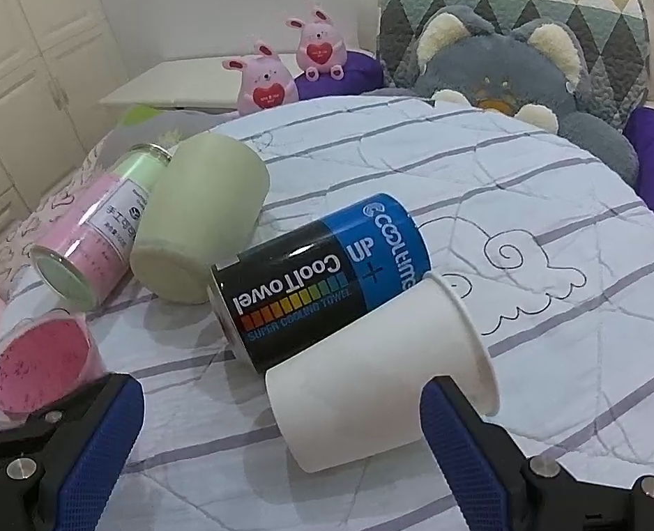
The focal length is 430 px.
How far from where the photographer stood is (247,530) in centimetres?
17.1

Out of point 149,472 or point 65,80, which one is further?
point 65,80

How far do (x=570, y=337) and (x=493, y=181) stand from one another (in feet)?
0.51

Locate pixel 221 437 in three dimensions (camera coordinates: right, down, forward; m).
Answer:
(-0.054, 0.091, 0.208)

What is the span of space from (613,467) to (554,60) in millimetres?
815

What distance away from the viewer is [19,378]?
160 mm

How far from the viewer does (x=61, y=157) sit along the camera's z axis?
166.1 cm

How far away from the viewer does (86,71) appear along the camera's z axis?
5.366 ft

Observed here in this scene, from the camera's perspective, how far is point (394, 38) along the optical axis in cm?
93.9

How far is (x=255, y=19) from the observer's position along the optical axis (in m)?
1.33

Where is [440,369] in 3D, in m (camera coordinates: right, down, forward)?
(0.044, 0.040, 0.158)

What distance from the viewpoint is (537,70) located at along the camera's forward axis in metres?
0.72

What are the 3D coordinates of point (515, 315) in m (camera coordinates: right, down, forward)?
(0.113, 0.029, 0.237)

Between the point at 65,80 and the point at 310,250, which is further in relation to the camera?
the point at 65,80

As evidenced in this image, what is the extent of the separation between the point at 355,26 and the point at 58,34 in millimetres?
1330

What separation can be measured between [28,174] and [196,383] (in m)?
1.85

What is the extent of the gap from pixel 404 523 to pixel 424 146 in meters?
0.31

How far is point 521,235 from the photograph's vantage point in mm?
281

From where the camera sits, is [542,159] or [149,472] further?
[542,159]

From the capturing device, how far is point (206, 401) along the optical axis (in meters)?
0.23

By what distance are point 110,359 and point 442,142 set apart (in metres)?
0.33

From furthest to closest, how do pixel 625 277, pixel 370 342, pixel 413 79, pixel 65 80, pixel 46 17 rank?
pixel 65 80, pixel 46 17, pixel 413 79, pixel 625 277, pixel 370 342

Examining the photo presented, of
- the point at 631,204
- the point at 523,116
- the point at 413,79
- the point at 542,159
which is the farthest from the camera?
the point at 413,79
